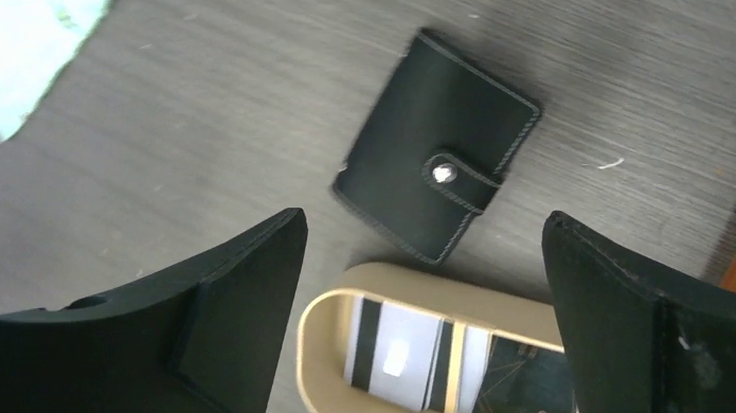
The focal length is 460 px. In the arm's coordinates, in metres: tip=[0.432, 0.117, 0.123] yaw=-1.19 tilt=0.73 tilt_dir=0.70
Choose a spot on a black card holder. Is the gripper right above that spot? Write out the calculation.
Black card holder: pixel (452, 121)
Going straight down, the gripper lands at: (467, 171)
Error right in the picture ~ -0.009 m
Error up in the picture ~ 0.024 m
Picture right, in the arm's axes = (cos(yaw), sin(yaw)) = (cos(-1.19), sin(-1.19)) = (0.372, -0.928)
Picture up, in the arm's axes = (-sin(yaw), cos(yaw)) = (0.928, 0.372)
Move = error right * picture right + error up * picture up = -0.009 * (0.372, -0.928) + 0.024 * (0.928, 0.372) = (0.019, 0.017) m
Target = tip + move = (0.432, 0.117) + (0.019, 0.017) = (0.451, 0.134) m
Distance to move = sqrt(0.019**2 + 0.017**2) = 0.025 m
Lined up (within 0.02 m)? 0.025 >= 0.02, so no
